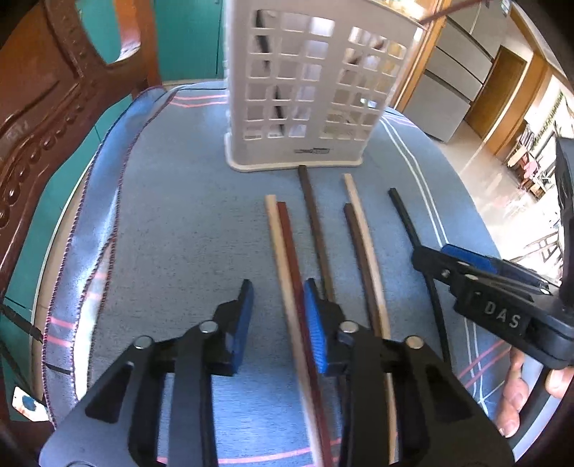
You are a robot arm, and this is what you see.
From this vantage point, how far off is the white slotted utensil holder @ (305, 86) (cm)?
About 12.6 centimetres.

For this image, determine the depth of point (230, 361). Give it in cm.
About 6.5 centimetres.

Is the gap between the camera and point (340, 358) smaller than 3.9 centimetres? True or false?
False.

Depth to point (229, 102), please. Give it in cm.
About 13.1 centimetres.

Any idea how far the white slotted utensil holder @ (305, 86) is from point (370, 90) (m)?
About 0.054 metres.

